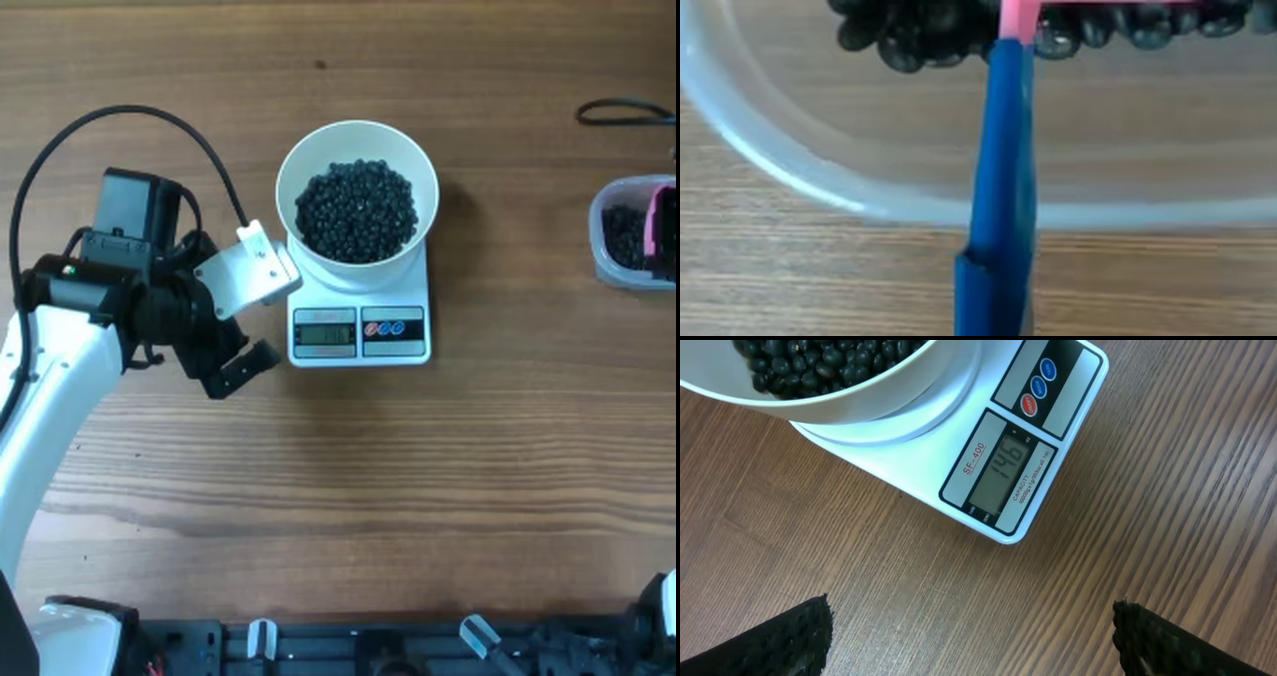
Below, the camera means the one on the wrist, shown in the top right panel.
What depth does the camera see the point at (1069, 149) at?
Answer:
7.6 in.
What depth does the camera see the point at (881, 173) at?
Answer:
8.1 in.
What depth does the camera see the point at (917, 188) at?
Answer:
8.2 in.
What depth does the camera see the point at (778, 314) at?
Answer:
9.5 in.
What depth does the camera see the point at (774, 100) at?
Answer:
7.9 in.
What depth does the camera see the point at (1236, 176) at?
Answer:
7.5 in.
